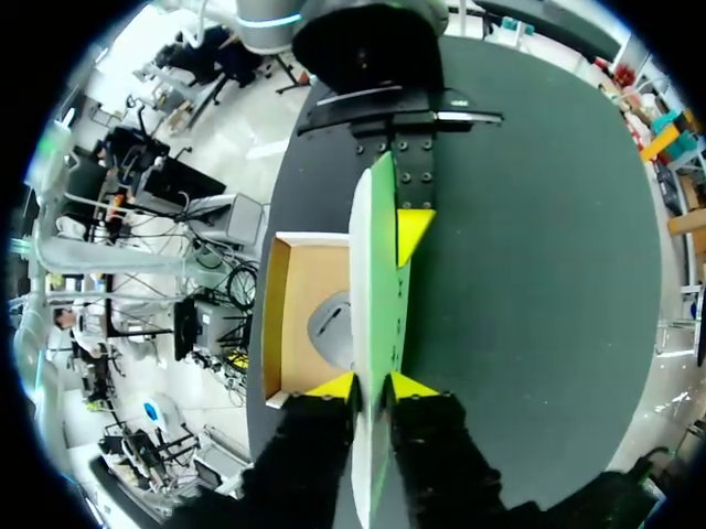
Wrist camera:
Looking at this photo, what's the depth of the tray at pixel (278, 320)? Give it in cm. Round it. roughly 27 centimetres
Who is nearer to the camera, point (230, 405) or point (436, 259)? point (436, 259)
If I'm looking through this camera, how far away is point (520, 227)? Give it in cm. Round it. roughly 23 centimetres
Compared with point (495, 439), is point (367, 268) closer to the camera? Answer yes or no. yes
